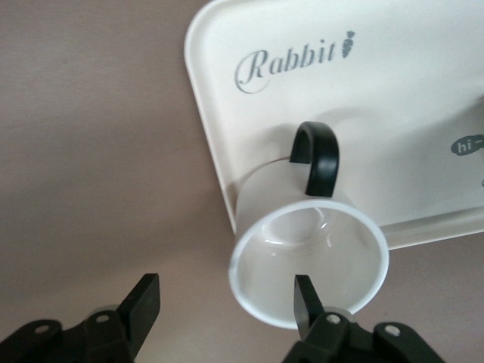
lateral gap from the jaws to the white cup (mm): 65 right
the cream tray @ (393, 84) offset from gripper (L/R) (mm): 119 right
the black loop handle horizontal offset from tool tip (mm): 51 right
forward gap from fingertips along the tool axis to the cream tray (mm): 59
forward gap from fingertips along the tool axis to the white cup (mm): 83
